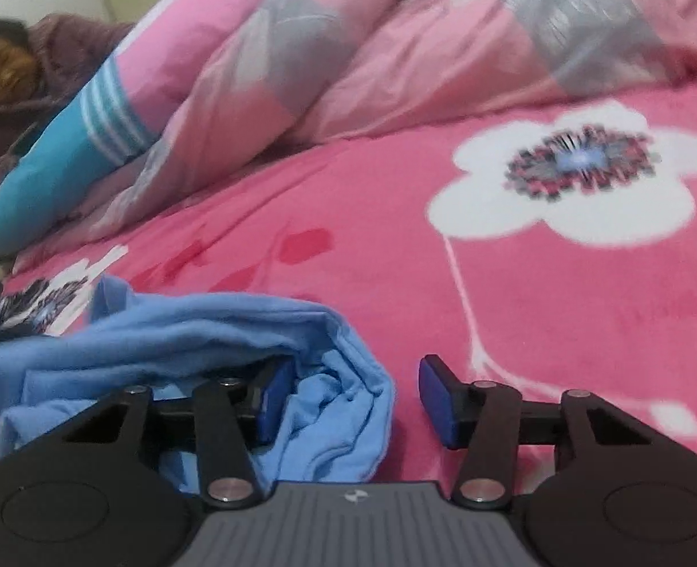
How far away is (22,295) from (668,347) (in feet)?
2.393

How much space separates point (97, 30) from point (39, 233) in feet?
1.672

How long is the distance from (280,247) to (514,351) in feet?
0.720

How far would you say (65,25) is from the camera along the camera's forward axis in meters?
0.694

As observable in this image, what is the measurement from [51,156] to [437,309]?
0.615m

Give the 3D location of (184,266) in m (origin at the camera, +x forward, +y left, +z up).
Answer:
(0.385, 0.156, 0.015)

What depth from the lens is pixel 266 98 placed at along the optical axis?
512 mm

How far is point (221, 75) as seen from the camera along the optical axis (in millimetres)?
486

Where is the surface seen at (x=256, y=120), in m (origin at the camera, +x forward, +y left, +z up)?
(0.530, 0.123, 0.215)

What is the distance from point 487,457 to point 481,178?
290 mm

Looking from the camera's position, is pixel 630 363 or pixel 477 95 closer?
pixel 630 363

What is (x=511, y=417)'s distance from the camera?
8.1 cm

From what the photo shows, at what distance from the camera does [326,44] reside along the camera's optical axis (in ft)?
1.636

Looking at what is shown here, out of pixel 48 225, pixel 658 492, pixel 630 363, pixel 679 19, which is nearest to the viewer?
pixel 658 492

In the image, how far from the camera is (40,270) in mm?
582

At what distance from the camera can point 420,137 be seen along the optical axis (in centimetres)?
44.1

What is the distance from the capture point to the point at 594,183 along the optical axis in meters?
0.253

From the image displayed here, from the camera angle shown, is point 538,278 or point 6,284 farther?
point 6,284

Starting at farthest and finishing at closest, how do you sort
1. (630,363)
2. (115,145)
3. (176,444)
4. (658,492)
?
(115,145) → (630,363) → (176,444) → (658,492)

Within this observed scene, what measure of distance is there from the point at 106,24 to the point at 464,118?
0.861 m

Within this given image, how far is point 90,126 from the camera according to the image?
0.495 metres

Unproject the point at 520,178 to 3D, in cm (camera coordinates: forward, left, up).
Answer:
(29.8, -13.0, 7.8)

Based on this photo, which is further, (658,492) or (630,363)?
(630,363)
